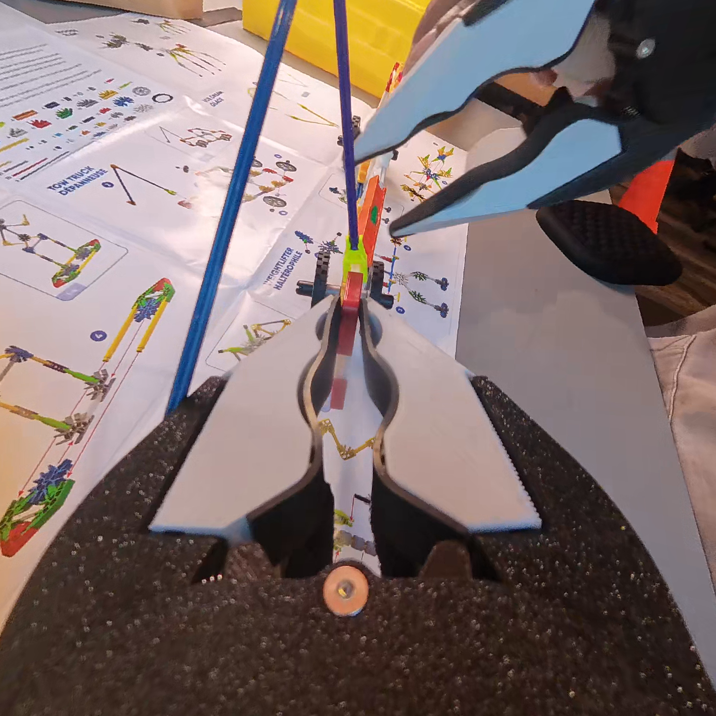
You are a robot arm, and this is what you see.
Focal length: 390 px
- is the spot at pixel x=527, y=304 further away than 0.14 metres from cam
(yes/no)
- yes
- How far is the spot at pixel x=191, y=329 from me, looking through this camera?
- approx. 0.105 metres
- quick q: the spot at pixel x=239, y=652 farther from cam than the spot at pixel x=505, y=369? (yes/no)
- no
